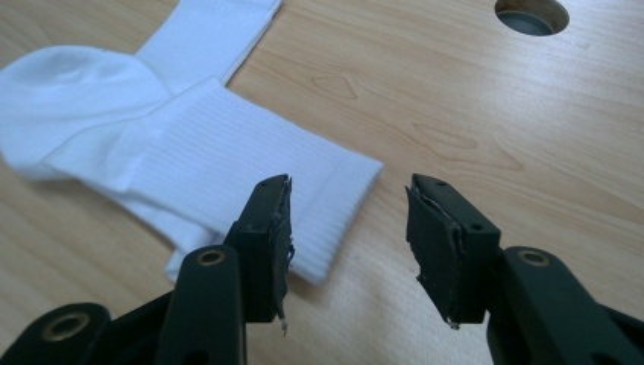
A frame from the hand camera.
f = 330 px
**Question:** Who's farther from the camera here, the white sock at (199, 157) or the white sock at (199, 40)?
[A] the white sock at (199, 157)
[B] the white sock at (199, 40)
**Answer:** [B] the white sock at (199, 40)

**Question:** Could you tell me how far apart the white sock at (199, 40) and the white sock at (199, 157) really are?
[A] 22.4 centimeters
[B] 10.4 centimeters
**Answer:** [B] 10.4 centimeters

